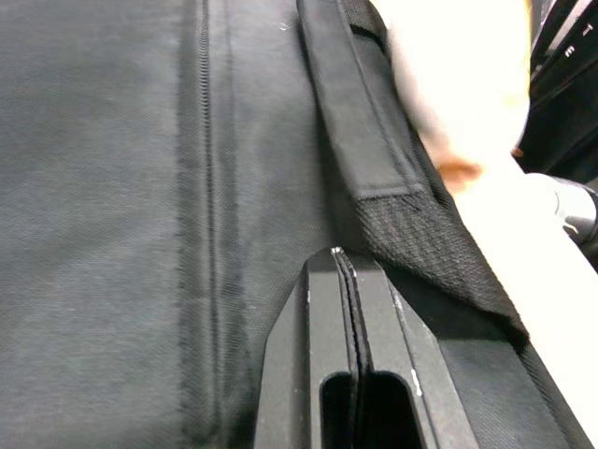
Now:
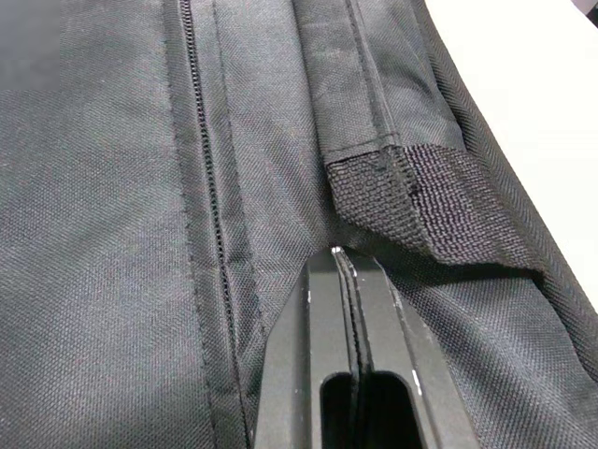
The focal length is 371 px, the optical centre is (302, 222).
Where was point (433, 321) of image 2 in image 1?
hidden
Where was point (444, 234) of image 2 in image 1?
moved
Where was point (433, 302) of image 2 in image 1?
hidden
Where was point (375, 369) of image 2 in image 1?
on the gripper
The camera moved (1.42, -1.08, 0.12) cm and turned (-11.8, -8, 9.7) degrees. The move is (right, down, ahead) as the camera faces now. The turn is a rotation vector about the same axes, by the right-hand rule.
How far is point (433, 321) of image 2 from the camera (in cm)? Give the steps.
Match in image 1: hidden, so can't triangulate
Estimated depth ≈ 9.1 cm
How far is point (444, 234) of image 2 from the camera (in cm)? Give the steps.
Match in image 1: it moved, so can't triangulate
Estimated depth ≈ 8.5 cm
